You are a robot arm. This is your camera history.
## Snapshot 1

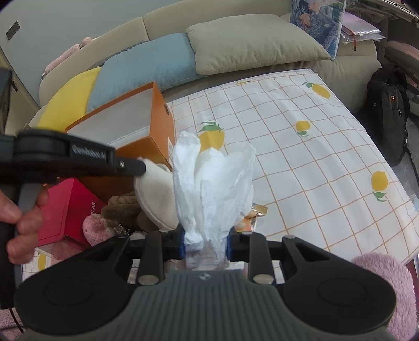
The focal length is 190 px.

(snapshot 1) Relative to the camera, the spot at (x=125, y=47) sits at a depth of 924 mm.
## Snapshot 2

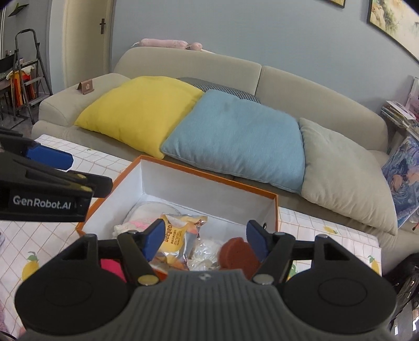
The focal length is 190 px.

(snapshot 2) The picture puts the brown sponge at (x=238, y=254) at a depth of 288 mm.
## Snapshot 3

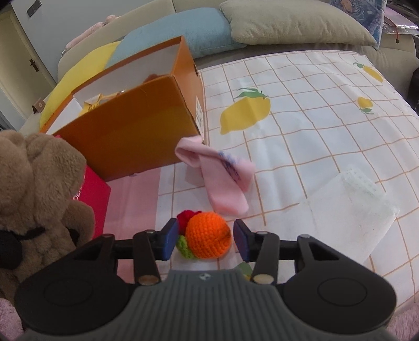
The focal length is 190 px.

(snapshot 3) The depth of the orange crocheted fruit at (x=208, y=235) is 137 mm.
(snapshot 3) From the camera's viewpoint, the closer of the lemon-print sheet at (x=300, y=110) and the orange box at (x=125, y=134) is the orange box.
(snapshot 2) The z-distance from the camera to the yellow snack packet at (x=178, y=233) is 291 mm.
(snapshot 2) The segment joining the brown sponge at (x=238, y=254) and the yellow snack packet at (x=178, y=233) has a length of 99 mm.
